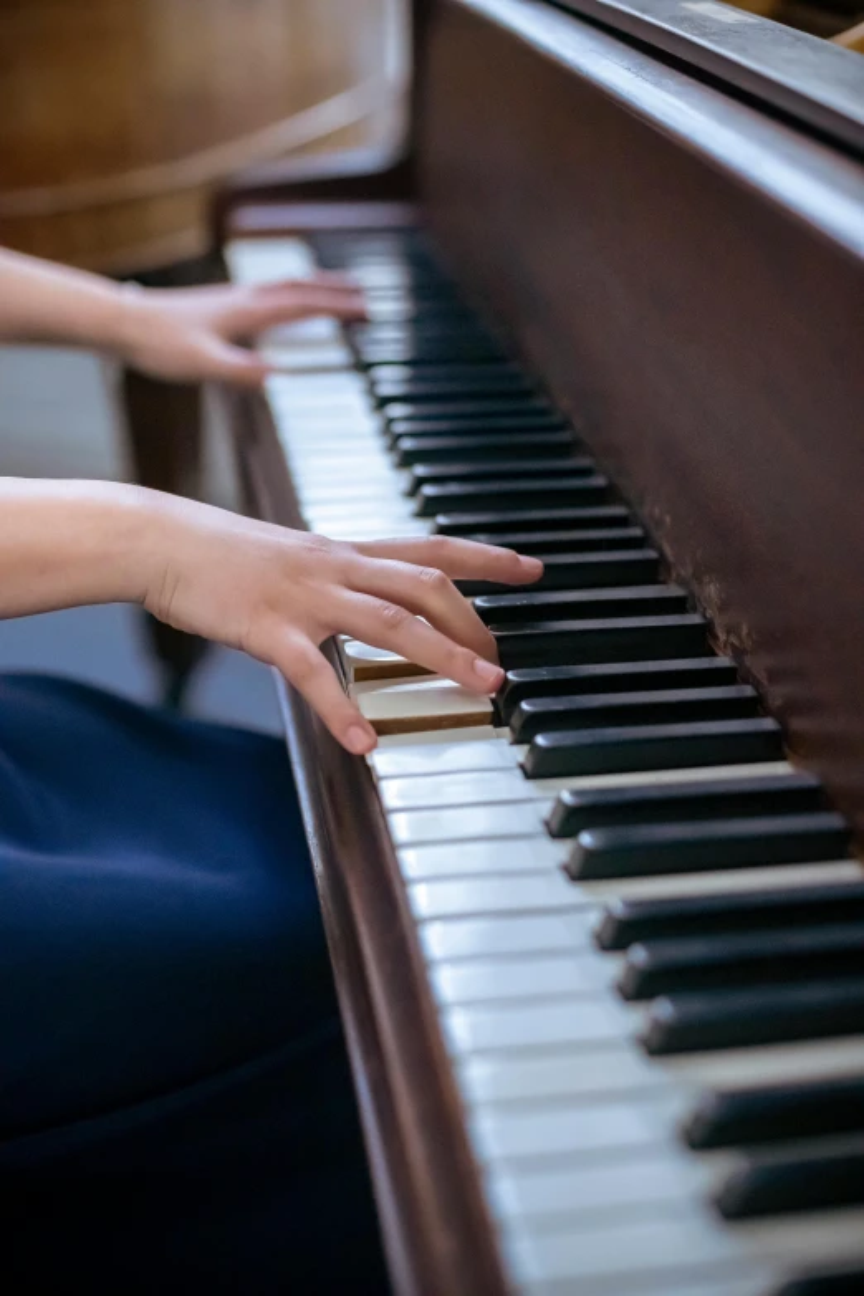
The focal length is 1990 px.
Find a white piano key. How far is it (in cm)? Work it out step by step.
Location: (583, 892)
Opposite edges: (411, 892), (848, 876)
Span in pixels = √((848 - 411)² + (892 - 876)²) = 437 px
True span ≈ 13.7 cm
Distance from the camera = focal length × true span / span in pixels = 1990 × 13.7 / 437 = 62.4 cm
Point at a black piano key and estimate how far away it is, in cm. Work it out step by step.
Location: (686, 801)
Opposite edges: (550, 811), (821, 792)
Span in pixels = √((821 - 550)² + (811 - 792)²) = 272 px
True span ≈ 8.9 cm
Distance from the camera = focal length × true span / span in pixels = 1990 × 8.9 / 272 = 65.1 cm
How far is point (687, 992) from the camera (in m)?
0.586
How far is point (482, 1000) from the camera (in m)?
0.589
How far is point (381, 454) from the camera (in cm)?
91.5
